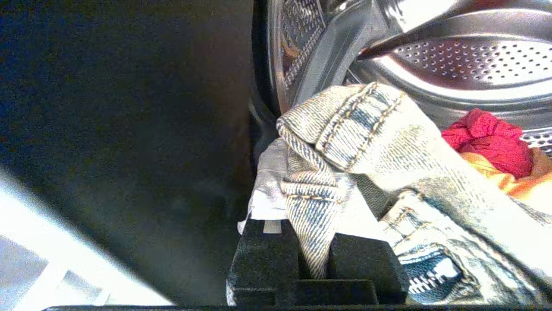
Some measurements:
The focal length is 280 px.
The distance from the camera to the point at 311,80 comes out to 41 centimetres.
The camera is separated from the steel drum at 453,56 by 53 centimetres.
The distance from the camera to the point at 378,71 comes out to 57 centimetres.
